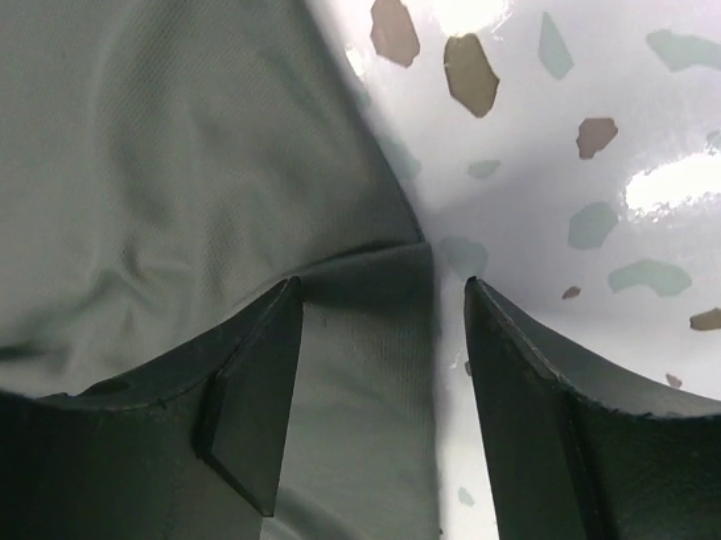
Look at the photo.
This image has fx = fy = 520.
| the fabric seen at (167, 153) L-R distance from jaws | 0.068m left |
